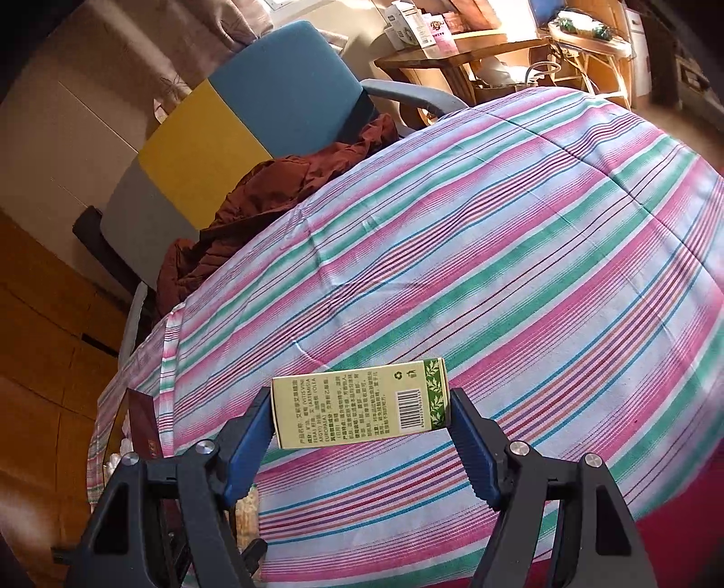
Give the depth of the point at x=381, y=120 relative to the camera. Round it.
About 47 centimeters

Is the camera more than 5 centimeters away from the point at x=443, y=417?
Yes

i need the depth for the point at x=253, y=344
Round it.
About 30 centimeters

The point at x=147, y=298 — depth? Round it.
About 95 centimeters

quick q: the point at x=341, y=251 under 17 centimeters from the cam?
No

